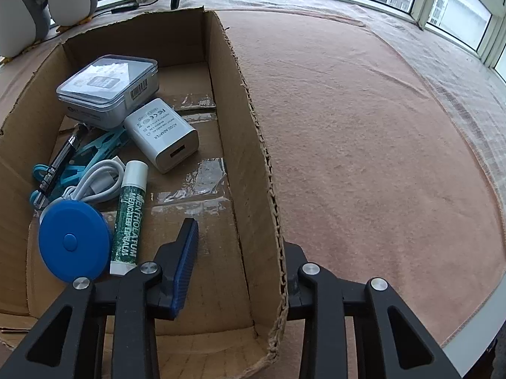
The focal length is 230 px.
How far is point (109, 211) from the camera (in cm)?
13.6
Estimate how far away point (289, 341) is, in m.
0.097
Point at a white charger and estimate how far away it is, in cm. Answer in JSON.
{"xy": [163, 140], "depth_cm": 14.3}
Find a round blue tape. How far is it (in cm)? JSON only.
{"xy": [73, 242], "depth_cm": 10.4}
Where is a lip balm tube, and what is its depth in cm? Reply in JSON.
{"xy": [129, 220], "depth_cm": 11.6}
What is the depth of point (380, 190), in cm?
15.0
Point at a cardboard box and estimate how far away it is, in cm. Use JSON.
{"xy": [250, 116], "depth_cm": 10.4}
